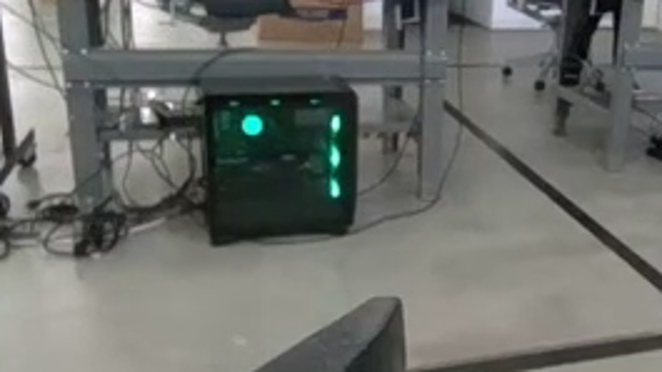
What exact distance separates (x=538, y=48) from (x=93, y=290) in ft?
12.416

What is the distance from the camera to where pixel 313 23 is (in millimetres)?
3187

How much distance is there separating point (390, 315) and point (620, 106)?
11.165 ft

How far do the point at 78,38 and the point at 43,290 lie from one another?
2.495 feet

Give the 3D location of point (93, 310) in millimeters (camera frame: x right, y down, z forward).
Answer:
(-591, 324, 2287)

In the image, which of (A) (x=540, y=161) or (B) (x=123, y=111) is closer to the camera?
(B) (x=123, y=111)

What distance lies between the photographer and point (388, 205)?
291.5 centimetres

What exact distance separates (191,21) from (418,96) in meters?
0.839

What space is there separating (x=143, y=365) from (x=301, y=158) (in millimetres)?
860

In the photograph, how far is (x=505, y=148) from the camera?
3.537 meters

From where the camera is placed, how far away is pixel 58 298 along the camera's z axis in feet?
7.716

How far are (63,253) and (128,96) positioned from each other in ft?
1.745

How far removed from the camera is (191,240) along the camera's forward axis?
8.801ft

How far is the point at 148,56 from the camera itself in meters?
2.608

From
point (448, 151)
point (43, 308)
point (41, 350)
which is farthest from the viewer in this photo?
point (448, 151)

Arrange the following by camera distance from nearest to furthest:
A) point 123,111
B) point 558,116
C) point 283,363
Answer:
point 283,363
point 123,111
point 558,116

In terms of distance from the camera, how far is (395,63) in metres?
2.797

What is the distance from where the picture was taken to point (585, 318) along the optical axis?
6.979 feet

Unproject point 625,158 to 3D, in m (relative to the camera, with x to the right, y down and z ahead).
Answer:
(1.302, -0.124, 3.414)

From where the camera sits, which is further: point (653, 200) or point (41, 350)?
point (653, 200)

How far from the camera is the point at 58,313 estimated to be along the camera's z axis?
227.8 cm

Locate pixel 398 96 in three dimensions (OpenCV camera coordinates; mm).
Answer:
(279, -358, 3242)

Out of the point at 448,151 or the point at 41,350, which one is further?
the point at 448,151
